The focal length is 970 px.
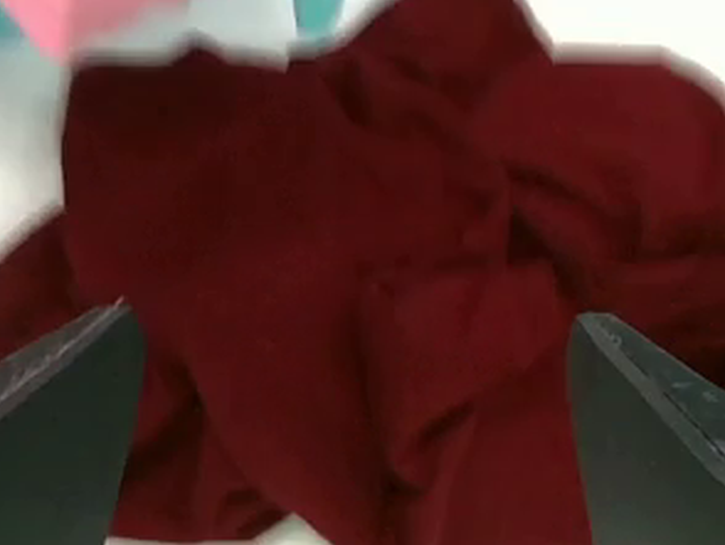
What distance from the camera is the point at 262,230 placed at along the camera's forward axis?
0.358 meters

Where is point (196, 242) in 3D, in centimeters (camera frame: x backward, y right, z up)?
(-35.4, -6.1, 1.1)

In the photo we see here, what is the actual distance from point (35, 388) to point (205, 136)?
0.885 ft

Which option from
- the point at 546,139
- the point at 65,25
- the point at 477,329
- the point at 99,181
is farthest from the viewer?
the point at 546,139

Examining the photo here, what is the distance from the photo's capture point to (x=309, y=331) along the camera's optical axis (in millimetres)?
347

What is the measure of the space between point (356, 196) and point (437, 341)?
7.5 cm

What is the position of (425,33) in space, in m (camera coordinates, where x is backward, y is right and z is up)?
(-0.461, 0.031, 0.116)

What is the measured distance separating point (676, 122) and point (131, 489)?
0.918 feet

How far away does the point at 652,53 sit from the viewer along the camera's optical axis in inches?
19.55

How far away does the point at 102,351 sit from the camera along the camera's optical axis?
134 millimetres

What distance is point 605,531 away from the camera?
0.414ft

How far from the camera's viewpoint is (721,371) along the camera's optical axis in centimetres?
40.3

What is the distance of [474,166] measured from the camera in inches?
15.74

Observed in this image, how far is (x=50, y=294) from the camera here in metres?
0.372

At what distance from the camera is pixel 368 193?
1.250ft

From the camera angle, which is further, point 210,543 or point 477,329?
point 210,543

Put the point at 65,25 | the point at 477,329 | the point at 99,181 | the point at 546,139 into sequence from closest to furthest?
the point at 65,25 < the point at 477,329 < the point at 99,181 < the point at 546,139

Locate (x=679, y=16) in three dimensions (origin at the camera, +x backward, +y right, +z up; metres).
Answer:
(-0.508, 0.171, 0.138)

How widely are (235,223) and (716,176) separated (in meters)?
0.214

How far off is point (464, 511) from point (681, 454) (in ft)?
0.947

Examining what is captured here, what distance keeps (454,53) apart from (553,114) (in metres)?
0.067

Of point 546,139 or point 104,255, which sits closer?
point 104,255
